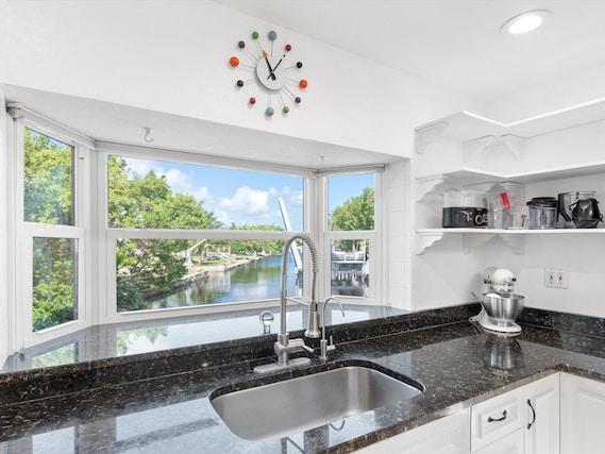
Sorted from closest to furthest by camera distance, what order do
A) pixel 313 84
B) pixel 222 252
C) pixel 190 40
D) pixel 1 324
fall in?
pixel 1 324 < pixel 190 40 < pixel 313 84 < pixel 222 252

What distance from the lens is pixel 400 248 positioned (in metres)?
2.09

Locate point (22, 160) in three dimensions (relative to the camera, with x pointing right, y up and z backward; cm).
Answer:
(-105, 25, -135)

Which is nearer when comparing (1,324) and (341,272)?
(1,324)

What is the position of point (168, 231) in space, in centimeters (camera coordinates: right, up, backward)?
(-70, -2, -190)

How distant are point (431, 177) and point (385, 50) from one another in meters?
0.69

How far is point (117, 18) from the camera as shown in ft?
4.12

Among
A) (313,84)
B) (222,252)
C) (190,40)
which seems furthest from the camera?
(222,252)

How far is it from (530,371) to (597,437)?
13.9 inches

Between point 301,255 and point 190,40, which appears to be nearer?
point 190,40

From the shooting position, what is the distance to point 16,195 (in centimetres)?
130

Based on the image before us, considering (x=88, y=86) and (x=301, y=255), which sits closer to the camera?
(x=88, y=86)

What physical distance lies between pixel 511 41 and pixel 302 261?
160cm

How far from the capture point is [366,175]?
2.31 m

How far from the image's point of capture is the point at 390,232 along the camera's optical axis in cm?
215

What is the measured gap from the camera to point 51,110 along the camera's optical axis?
1316 millimetres

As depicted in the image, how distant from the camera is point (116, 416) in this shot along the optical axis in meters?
1.08

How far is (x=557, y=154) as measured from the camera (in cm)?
211

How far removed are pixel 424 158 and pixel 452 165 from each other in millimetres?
250

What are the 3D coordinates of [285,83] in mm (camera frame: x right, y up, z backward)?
(-76, 638, -1611)

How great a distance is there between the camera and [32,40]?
1138 millimetres

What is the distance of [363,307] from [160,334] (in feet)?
3.79

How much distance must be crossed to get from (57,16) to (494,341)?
2.30m
